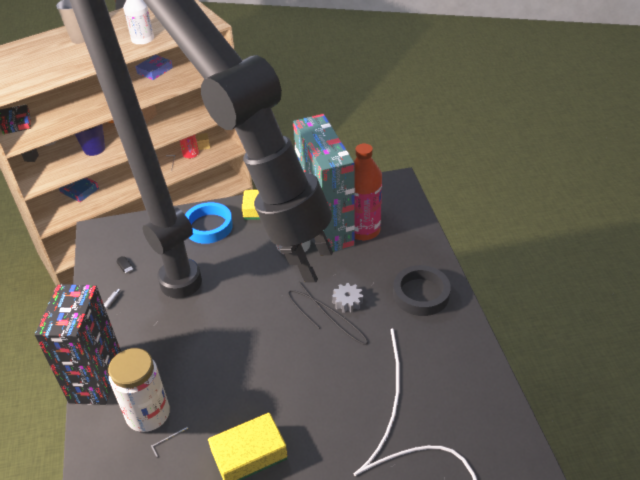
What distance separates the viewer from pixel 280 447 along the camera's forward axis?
40.72 inches

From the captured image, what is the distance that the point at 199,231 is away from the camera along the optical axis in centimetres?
139.3

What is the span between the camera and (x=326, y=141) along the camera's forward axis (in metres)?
1.286

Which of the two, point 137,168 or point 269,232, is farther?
point 137,168

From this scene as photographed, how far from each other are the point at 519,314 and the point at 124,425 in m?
1.417

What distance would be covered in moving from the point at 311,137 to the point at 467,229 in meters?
1.298

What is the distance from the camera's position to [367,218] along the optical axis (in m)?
1.354

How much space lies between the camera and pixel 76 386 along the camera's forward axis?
3.642ft

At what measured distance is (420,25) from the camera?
3.543 meters

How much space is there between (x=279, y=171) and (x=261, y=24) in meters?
3.010

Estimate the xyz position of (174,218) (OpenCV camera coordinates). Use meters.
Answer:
(-0.246, -0.036, 1.208)

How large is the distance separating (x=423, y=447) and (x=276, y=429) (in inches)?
8.66

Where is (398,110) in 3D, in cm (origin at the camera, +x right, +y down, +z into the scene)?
(33.1, -54.6, 301.4)

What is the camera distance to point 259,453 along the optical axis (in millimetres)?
1028

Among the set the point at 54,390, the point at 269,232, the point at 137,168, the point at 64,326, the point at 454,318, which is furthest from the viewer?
the point at 54,390

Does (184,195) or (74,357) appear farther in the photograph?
(184,195)

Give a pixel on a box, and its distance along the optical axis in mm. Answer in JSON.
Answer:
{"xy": [331, 174], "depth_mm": 1241}

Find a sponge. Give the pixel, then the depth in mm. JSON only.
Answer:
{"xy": [248, 448], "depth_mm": 1035}

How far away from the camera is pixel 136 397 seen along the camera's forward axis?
103.5 centimetres
